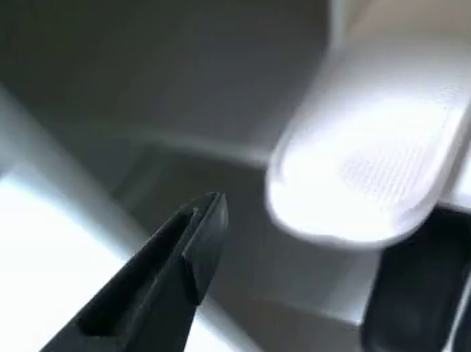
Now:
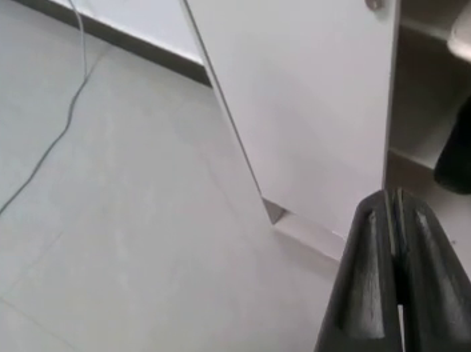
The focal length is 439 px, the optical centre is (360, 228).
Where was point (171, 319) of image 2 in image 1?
out of view
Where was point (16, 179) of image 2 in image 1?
out of view
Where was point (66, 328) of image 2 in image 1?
out of view
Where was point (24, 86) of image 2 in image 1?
out of view
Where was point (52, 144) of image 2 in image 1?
out of view
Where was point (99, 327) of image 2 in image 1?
out of view
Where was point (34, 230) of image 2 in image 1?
out of view
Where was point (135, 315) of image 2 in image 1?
out of view
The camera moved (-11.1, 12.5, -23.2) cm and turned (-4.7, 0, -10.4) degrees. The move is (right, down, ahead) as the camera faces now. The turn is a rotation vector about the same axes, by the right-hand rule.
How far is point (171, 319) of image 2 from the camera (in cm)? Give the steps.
Same point in image 1: out of view, so can't triangulate
Depth by eye ≈ 92.9 cm
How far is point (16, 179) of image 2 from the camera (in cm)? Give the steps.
Same point in image 1: out of view, so can't triangulate
Depth by eye ≈ 110.0 cm
